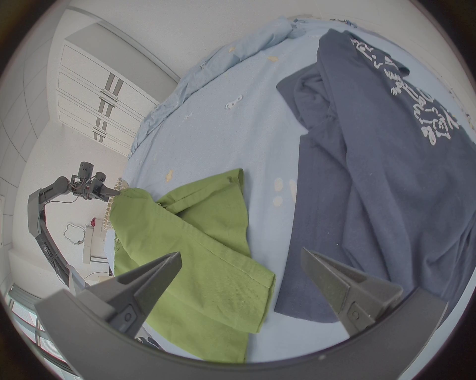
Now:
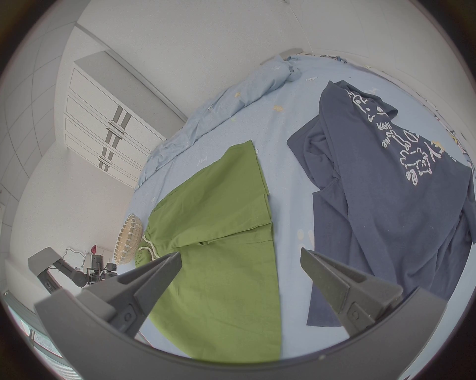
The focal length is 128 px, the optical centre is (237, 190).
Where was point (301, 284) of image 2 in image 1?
[273, 253]
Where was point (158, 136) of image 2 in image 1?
[151, 101]
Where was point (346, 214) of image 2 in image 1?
[344, 159]
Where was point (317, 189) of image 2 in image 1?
[307, 131]
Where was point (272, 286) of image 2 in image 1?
[235, 249]
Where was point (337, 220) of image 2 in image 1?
[331, 168]
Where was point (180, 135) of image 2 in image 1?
[170, 96]
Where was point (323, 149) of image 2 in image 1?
[318, 89]
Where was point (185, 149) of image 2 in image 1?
[175, 110]
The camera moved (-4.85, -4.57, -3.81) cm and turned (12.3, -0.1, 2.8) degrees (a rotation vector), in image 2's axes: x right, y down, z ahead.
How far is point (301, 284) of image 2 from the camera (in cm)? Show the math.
Match in image 1: (273, 253)
Lens distortion: too large to triangulate
Depth ≈ 14.1 cm
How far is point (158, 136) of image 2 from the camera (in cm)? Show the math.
Match in image 1: (151, 101)
Lens distortion: too large to triangulate
Depth ≈ 122.0 cm
